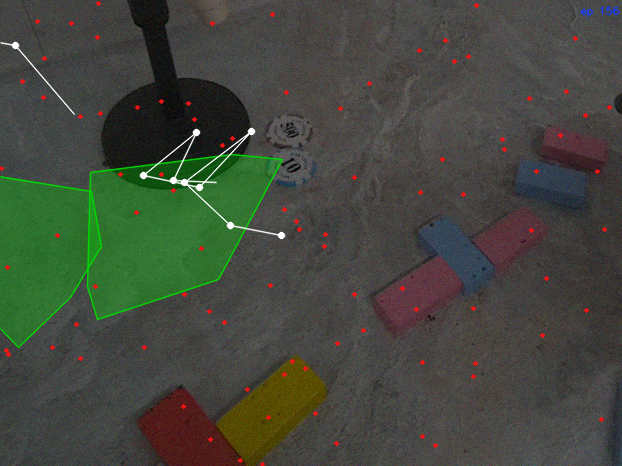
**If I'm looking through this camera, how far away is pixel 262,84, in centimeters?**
about 60.8 cm

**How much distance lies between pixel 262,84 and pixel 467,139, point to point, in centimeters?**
about 20.1 cm

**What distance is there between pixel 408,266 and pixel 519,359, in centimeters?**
about 10.7 cm

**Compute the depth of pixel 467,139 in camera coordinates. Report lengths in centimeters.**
about 55.5 cm

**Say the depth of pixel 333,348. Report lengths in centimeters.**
about 45.1 cm

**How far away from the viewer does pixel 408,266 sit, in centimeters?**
about 48.4 cm

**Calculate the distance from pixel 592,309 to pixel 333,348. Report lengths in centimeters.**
about 19.5 cm

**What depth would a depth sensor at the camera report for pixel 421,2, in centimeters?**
about 68.3 cm

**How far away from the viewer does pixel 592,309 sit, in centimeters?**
about 44.9 cm

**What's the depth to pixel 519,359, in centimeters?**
about 43.3 cm

